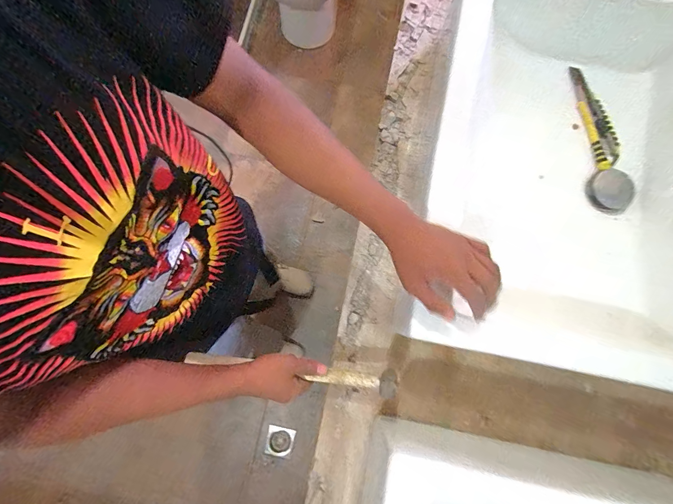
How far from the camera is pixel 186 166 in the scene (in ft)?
0.95

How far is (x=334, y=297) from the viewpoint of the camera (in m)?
1.30

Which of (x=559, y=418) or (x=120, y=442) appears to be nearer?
(x=559, y=418)

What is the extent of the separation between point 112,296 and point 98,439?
1564mm

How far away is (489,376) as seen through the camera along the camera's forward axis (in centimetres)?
50.6

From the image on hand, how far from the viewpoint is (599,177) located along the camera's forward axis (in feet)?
1.72

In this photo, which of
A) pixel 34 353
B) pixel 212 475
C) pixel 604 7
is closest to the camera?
pixel 34 353

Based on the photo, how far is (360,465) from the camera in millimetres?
487

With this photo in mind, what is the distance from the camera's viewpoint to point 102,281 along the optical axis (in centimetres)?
24.2

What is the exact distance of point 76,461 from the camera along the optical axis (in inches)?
52.90

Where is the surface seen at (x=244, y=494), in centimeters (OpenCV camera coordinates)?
(-35.4, 93.0, 121.6)

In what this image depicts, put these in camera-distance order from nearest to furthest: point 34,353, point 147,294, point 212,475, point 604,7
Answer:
point 34,353 < point 147,294 < point 604,7 < point 212,475

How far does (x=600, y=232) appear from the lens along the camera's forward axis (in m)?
0.52

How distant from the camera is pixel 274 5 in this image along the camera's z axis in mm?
1506

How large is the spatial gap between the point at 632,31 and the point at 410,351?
624 millimetres

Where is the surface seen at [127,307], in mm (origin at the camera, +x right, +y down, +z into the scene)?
(-188, 50, 285)

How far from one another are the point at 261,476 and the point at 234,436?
0.613ft

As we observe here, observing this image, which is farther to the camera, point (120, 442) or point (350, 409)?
point (120, 442)

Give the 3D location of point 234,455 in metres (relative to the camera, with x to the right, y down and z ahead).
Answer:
(-0.409, 0.819, 1.274)

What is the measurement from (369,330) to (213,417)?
1141 millimetres

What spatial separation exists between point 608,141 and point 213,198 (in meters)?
0.62

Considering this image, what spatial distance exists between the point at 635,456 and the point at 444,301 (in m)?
0.48
